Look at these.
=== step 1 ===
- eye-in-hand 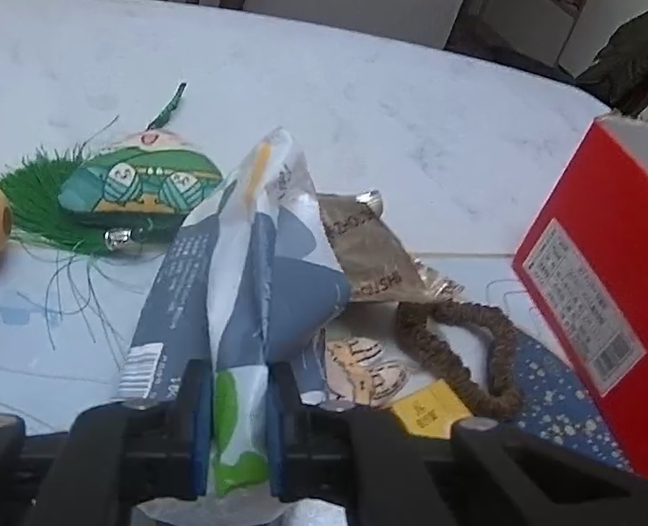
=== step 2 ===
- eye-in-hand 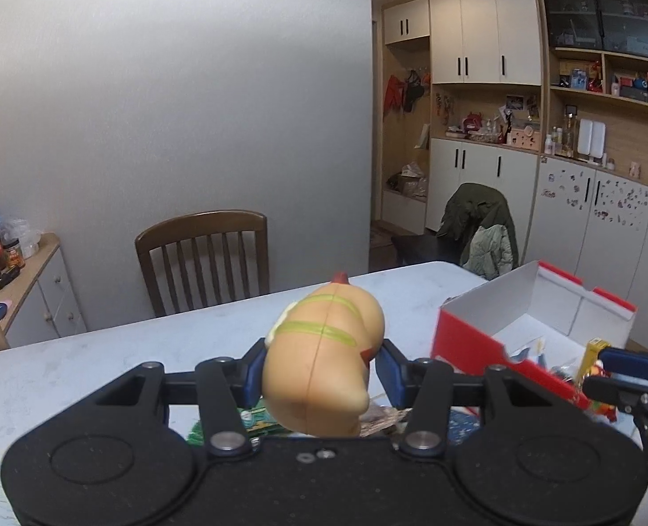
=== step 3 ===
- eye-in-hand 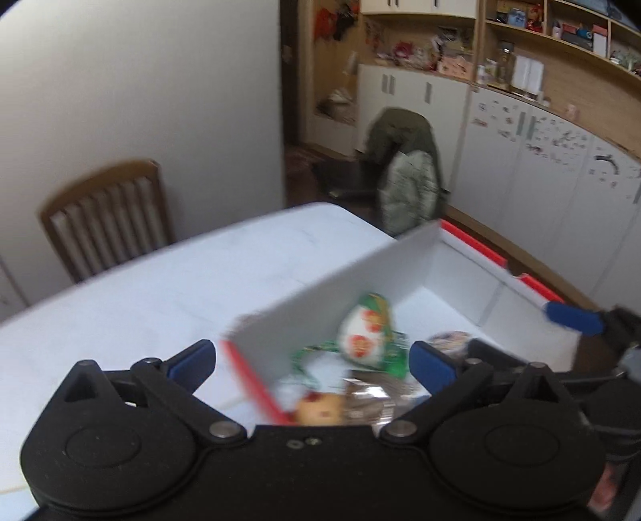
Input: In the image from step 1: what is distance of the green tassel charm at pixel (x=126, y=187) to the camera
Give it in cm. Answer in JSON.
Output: {"estimate_cm": 28.5}
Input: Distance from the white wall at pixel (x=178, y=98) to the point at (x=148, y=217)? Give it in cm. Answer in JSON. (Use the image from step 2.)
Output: {"estimate_cm": 41.8}
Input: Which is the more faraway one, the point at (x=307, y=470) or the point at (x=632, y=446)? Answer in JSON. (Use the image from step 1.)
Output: {"estimate": "point at (x=632, y=446)"}
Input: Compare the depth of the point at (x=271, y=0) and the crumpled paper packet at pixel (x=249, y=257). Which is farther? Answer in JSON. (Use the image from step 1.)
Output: {"estimate": "point at (x=271, y=0)"}
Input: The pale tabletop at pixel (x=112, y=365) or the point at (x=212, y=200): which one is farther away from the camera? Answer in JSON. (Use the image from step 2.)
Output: {"estimate": "point at (x=212, y=200)"}
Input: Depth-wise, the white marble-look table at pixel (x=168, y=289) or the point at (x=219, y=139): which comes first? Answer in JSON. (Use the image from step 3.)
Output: {"estimate": "white marble-look table at pixel (x=168, y=289)"}
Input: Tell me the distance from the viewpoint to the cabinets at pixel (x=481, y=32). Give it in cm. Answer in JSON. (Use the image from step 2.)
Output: {"estimate_cm": 173.3}
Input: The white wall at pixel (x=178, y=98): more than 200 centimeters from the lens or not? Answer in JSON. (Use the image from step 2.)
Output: {"estimate": false}
